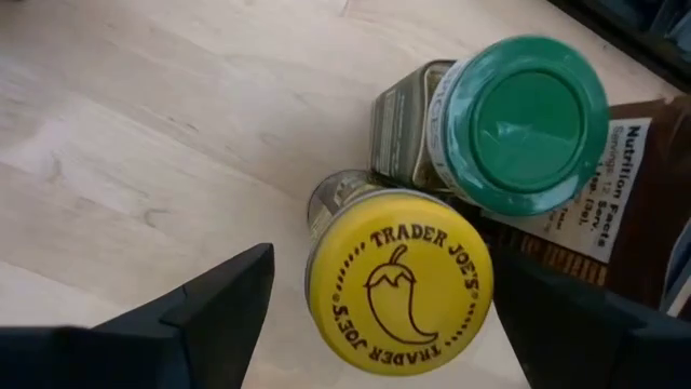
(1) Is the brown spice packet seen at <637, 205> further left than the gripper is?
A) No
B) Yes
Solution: A
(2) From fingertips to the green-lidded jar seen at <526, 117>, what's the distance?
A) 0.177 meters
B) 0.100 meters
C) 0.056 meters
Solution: C
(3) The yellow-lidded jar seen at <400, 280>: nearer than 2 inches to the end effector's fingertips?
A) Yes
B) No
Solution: A
